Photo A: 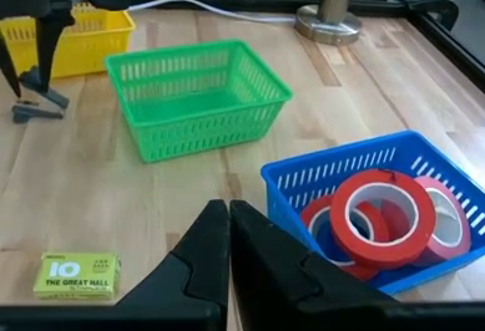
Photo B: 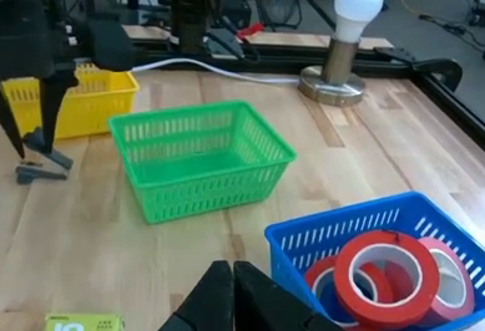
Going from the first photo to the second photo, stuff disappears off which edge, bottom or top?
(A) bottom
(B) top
(A) bottom
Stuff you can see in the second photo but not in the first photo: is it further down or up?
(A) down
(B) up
(B) up
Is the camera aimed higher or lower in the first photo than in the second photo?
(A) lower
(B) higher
(A) lower
